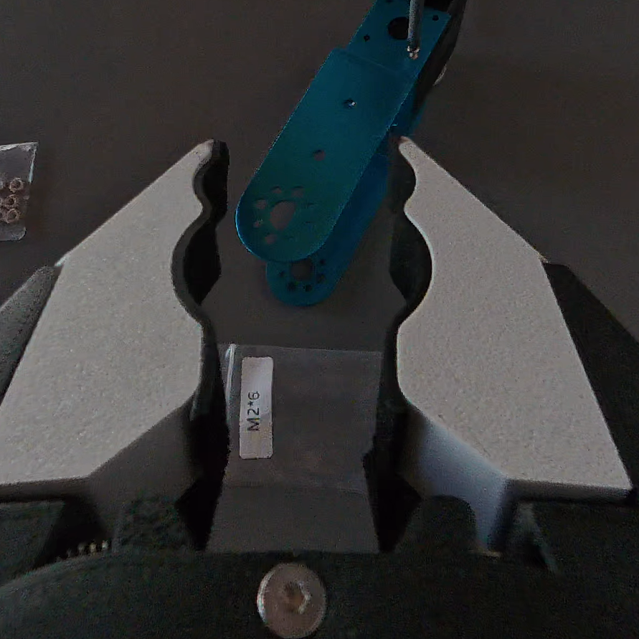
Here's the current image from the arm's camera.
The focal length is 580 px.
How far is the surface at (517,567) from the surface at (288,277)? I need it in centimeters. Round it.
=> My estimate is 14 cm.
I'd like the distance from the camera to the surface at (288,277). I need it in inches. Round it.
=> Estimated at 7 in.
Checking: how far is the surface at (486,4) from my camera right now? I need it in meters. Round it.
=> I'd estimate 0.21 m.
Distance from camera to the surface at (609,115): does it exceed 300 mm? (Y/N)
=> N
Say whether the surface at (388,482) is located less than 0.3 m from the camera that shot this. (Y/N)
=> Y
